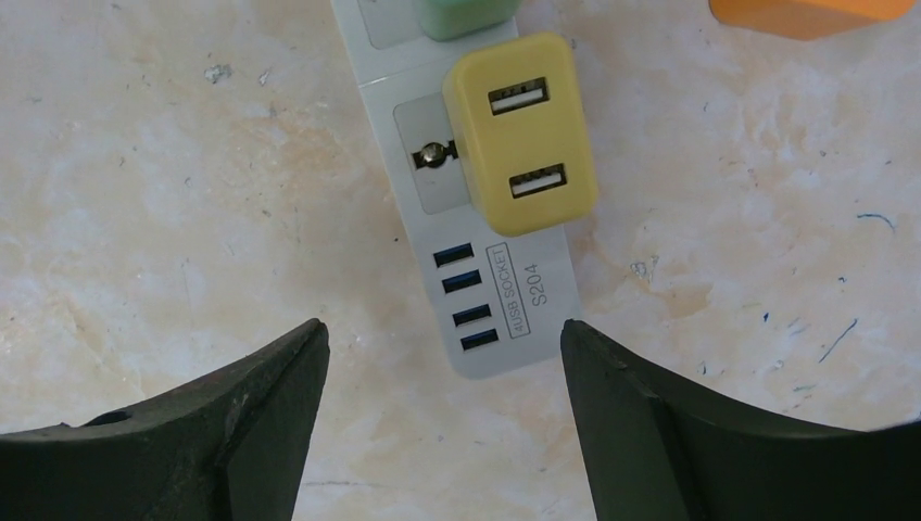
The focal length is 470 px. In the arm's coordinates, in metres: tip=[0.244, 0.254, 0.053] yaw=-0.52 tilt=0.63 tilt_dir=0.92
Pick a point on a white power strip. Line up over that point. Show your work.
White power strip: at (506, 274)
Going straight down, the gripper lands at: (446, 319)
Gap right in the picture: about 0.020 m
Gap up in the picture: about 0.016 m
Picture right, in the arm's axes = (cos(yaw), sin(yaw)) = (cos(-0.52), sin(-0.52)) = (0.868, -0.497)
Picture up, in the arm's axes = (-sin(yaw), cos(yaw)) = (0.497, 0.868)
Move = gap right * picture right + gap up * picture up = 0.020 * (0.868, -0.497) + 0.016 * (0.497, 0.868) = (0.025, 0.004) m
Goal = tip + move = (0.244, 0.254) + (0.025, 0.004) = (0.269, 0.258) m
Distance to move = sqrt(0.025^2 + 0.004^2) = 0.025 m
Already lined up (within 0.02 m)? 0.025 >= 0.02, so no
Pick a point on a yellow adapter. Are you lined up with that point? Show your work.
Yellow adapter: at (513, 102)
Going straight down, the gripper lands at: (446, 319)
Gap right in the picture: about 0.010 m
Gap up in the picture: about 0.065 m
Picture right, in the arm's axes = (cos(yaw), sin(yaw)) = (cos(-0.52), sin(-0.52)) = (0.868, -0.497)
Picture up, in the arm's axes = (-sin(yaw), cos(yaw)) = (0.497, 0.868)
Move = gap right * picture right + gap up * picture up = 0.010 * (0.868, -0.497) + 0.065 * (0.497, 0.868) = (0.041, 0.051) m
Goal = tip + move = (0.244, 0.254) + (0.041, 0.051) = (0.285, 0.305) m
Distance to move = sqrt(0.041^2 + 0.051^2) = 0.065 m
Lined up (within 0.02 m)? 0.065 >= 0.02, so no
